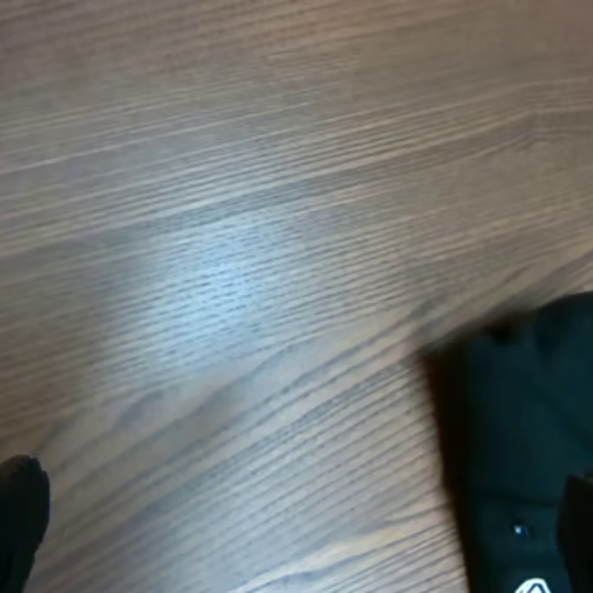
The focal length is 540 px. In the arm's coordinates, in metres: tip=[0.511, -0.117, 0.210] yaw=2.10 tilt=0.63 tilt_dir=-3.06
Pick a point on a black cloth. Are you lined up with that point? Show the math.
Black cloth: pixel (580, 404)
Going straight down, the gripper lands at: (189, 395)
Gap right in the image ≈ 0.226 m
Gap up in the image ≈ -0.006 m
Image right, in the arm's axes = (cos(yaw), sin(yaw)) = (cos(2.10), sin(2.10)) = (-0.505, 0.863)
Image up, in the arm's axes = (-sin(yaw), cos(yaw)) = (-0.863, -0.505)
Move = gap right * image right + gap up * image up = 0.226 * (-0.505, 0.863) + (-0.006) * (-0.863, -0.505) = (-0.109, 0.198) m
Target = tip + move = (0.511, -0.117) + (-0.109, 0.198) = (0.402, 0.081) m
Length of the move = sqrt((-0.109)^2 + 0.198^2) = 0.226 m
Lined up (within 0.02 m)? 0.226 >= 0.02, so no
